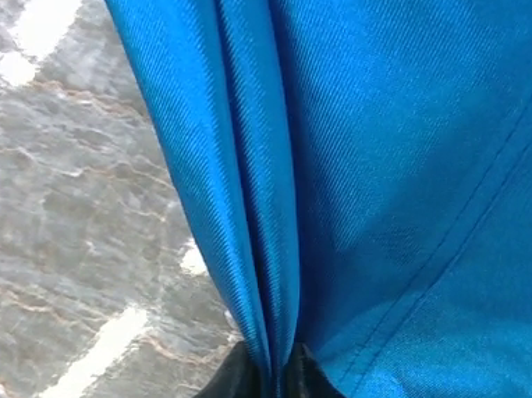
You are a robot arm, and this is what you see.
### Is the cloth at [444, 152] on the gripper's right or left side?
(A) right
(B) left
A

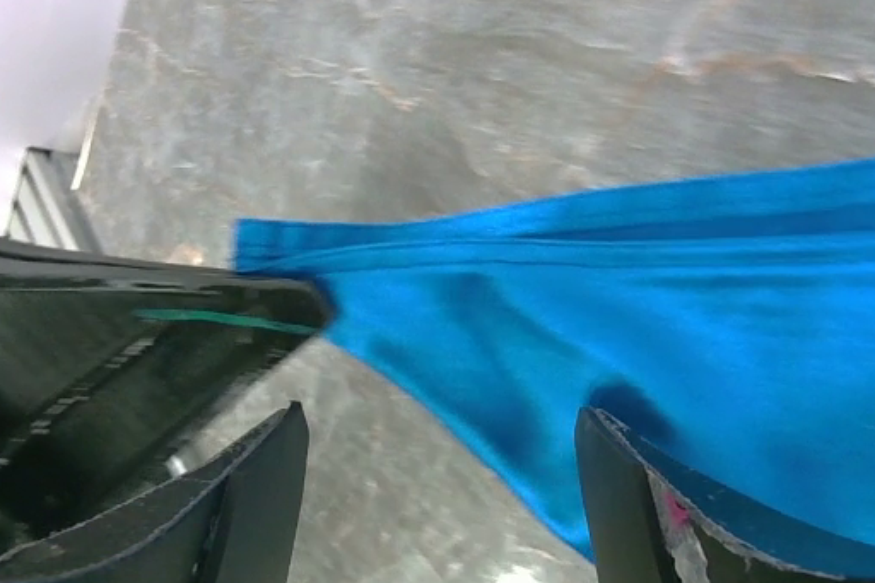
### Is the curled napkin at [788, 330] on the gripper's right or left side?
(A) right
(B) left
A

